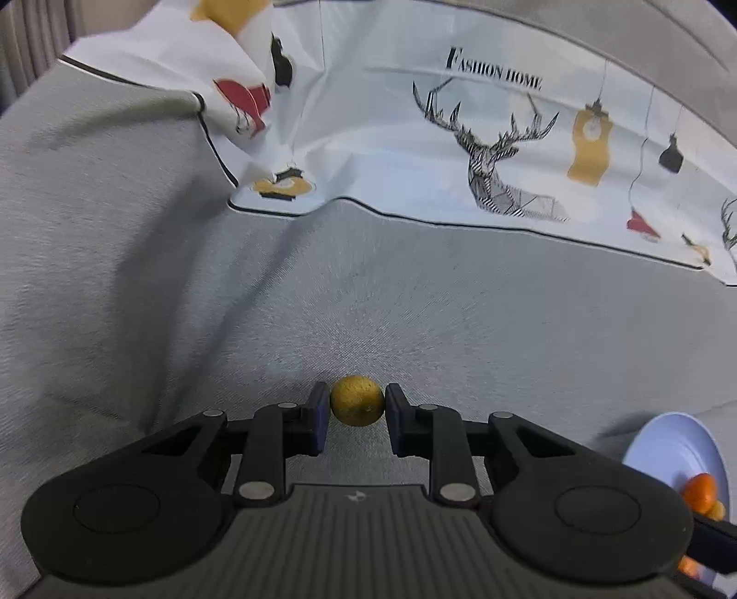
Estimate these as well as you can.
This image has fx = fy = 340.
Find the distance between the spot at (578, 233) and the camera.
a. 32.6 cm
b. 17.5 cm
a.
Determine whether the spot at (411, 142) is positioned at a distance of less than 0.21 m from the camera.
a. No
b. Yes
a.
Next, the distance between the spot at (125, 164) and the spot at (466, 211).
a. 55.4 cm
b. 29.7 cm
b.
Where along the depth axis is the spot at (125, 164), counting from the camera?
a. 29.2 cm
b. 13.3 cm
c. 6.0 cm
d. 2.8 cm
b.
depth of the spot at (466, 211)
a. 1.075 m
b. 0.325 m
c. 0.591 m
b.
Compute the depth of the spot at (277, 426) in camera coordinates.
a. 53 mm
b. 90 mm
b.
